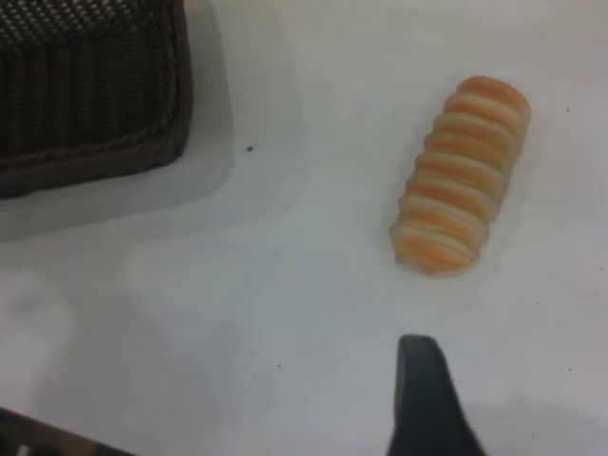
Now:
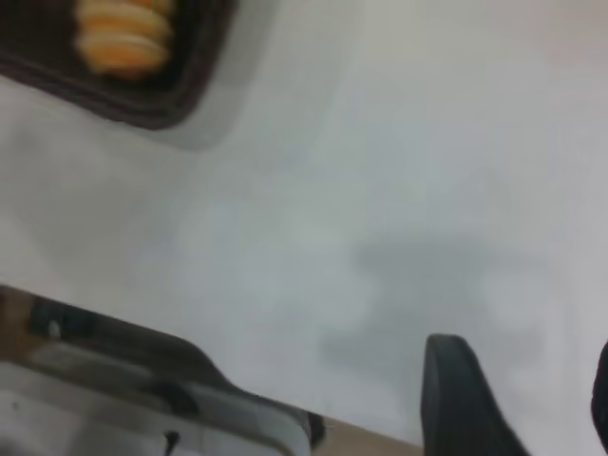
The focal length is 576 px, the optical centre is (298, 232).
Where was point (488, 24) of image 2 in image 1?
[554, 126]
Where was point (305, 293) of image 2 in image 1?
[372, 427]
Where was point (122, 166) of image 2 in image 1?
[173, 288]
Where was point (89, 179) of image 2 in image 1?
[140, 303]
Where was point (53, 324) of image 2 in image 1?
out of view
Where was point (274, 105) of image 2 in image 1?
[330, 219]
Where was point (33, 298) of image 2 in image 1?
[73, 437]
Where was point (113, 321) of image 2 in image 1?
out of view
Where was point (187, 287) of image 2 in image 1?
[237, 421]
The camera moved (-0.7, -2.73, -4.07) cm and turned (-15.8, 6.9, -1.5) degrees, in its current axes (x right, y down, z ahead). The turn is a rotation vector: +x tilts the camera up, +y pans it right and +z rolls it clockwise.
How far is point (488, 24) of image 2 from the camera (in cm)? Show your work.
Same point in image 1: (554, 126)
Lens distortion: small
Corrected for the turn = (554, 126) rotated by (15.8, -6.9, 1.5) degrees = (498, -36)
Disparity in y = -36 - 24 = -60 px
Pixels from centre = -36 - 232 = -268 px
Depth = (focal length * move down - pixels from centre * move ahead) / disparity = (576 * (-2.73) - (-268) * (-4.07)) / (-60) = (-1572.48 - 1090.76) / (-60) = -2663.24 / (-60) = 44.4 cm
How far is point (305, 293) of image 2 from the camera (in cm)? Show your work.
Same point in image 1: (372, 427)
Lens distortion: small
Corrected for the turn = (372, 427) rotated by (15.8, -6.9, 1.5) degrees = (297, 261)
Disparity in y = 261 - 293 = -32 px
Pixels from centre = 261 - 232 = 29 px
Depth = (focal length * move down - pixels from centre * move ahead) / disparity = (576 * (-2.73) - 29 * (-4.07)) / (-32) = (-1572.48 - (-118.03)) / (-32) = -1454.45 / (-32) = 45.5 cm
